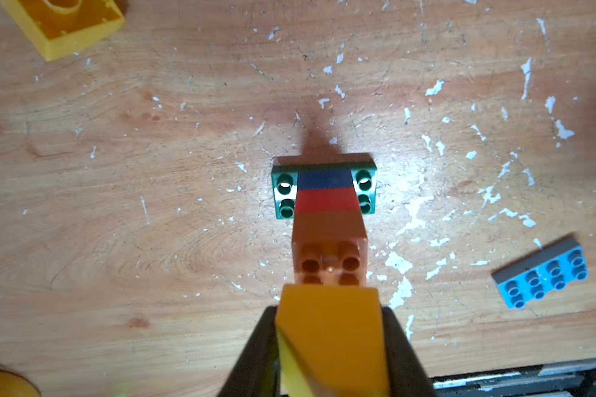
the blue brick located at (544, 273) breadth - 3.3cm
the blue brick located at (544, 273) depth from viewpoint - 20.9cm
